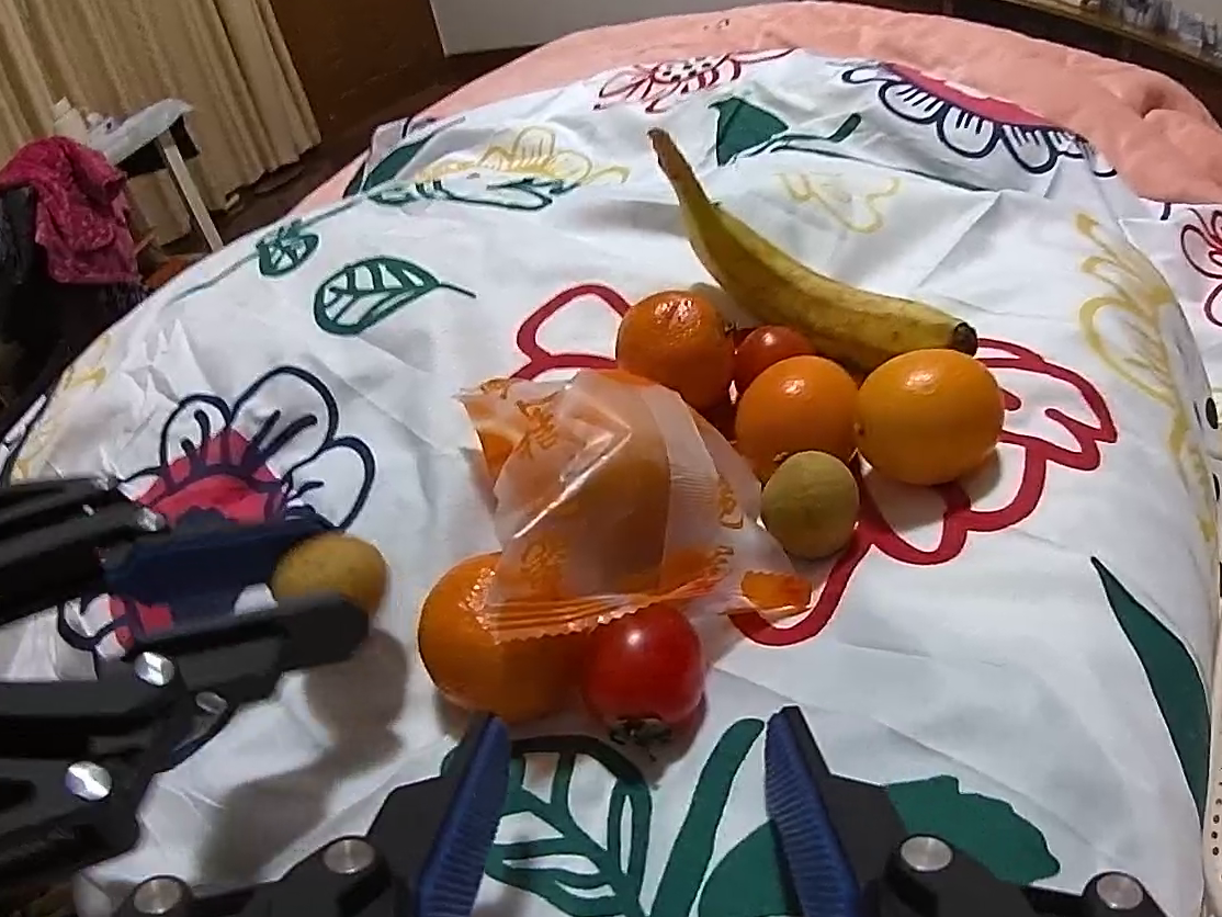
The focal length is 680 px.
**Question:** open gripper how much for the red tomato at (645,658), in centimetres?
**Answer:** I'd put it at 2.7 cm.

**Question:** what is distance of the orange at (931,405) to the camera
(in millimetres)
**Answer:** Around 162 mm.

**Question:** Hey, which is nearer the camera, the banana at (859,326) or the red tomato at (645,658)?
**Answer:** Should be the red tomato.

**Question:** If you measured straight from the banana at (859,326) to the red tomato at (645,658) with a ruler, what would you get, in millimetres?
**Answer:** Around 137 mm, point to point.

